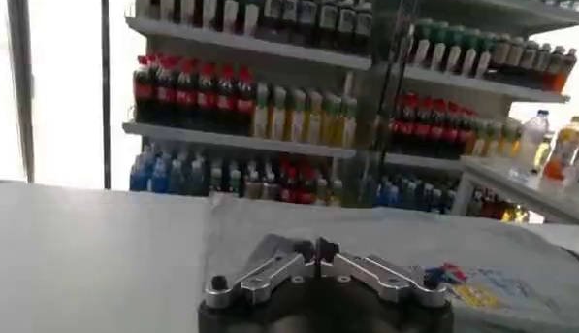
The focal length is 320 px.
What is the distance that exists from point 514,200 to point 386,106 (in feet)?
1.70

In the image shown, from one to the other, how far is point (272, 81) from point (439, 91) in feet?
2.88

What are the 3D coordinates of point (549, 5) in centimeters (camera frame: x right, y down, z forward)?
(109.3, -67.6, 132.0)

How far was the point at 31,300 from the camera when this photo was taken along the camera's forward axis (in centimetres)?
26.7

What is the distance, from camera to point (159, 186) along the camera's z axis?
123.2 centimetres

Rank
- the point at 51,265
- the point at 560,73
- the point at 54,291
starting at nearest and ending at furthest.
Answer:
1. the point at 54,291
2. the point at 51,265
3. the point at 560,73

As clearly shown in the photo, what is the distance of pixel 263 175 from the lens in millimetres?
1326

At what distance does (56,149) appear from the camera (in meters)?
1.76

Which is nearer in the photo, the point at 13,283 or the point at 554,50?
the point at 13,283

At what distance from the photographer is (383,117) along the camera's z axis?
3.887 feet

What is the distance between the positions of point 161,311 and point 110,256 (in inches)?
3.98

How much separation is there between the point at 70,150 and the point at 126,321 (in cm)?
187.1

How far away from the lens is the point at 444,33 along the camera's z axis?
129.0cm

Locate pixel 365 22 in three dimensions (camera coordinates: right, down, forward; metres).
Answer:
(0.293, -0.555, 1.233)

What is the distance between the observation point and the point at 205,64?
1.31 meters

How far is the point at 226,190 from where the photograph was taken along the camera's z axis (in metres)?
1.31

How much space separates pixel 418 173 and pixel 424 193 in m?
0.20

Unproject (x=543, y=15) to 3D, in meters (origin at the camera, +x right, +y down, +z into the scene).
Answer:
(1.098, -0.653, 1.355)

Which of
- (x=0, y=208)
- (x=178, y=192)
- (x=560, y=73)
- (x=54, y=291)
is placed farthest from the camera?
(x=560, y=73)

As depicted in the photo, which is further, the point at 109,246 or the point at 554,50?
the point at 554,50

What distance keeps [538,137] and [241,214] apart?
3.305 ft

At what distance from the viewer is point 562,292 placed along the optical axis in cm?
39.8

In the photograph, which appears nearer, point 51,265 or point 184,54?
point 51,265
